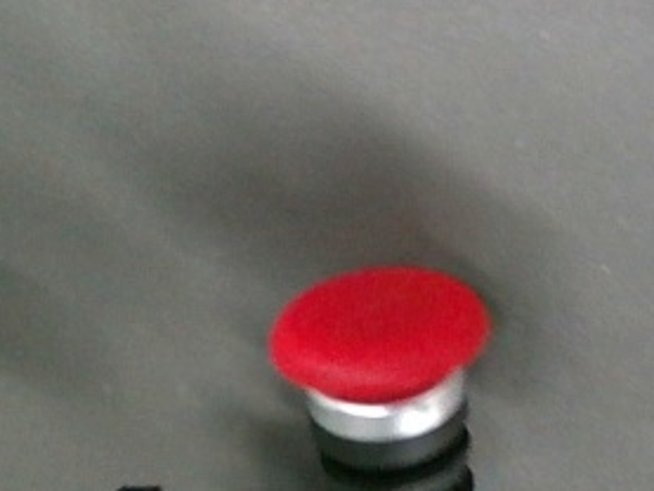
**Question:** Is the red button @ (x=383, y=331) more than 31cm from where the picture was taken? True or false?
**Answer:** False.

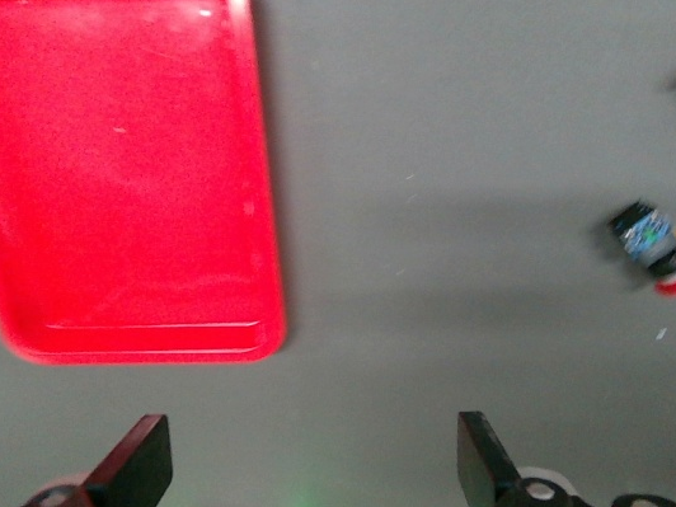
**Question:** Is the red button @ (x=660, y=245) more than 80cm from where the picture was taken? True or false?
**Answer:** False.

